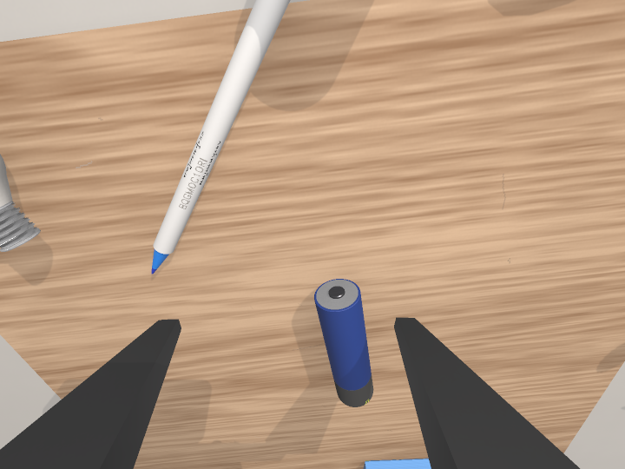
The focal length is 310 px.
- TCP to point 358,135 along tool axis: 19 mm
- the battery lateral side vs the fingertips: right
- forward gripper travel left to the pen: 11 mm
